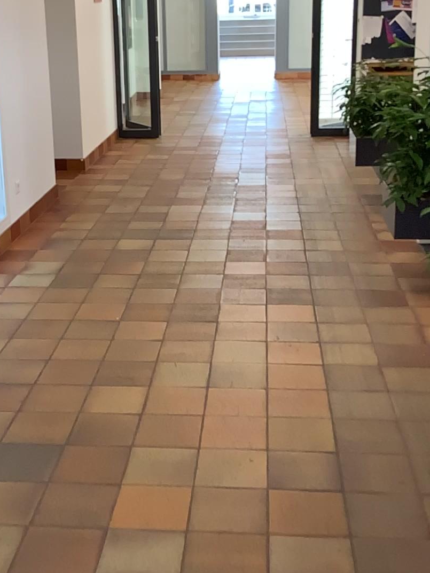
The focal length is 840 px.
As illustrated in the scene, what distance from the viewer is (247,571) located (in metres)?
2.54

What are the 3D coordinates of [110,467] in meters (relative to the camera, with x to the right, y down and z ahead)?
(-0.37, 0.64, 3.08)

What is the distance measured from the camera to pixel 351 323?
429 cm

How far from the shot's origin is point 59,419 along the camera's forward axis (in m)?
3.40

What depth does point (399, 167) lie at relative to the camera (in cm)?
465

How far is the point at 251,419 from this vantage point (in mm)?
3403

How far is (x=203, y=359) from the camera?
3943mm

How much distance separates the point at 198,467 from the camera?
3.07 m

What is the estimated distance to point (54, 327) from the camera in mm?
4312

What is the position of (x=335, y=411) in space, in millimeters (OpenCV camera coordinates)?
(477, 493, 3455)

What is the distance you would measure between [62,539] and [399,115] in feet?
9.84

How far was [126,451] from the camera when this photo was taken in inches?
125

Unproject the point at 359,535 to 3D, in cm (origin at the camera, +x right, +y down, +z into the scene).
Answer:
(44, 76, 271)
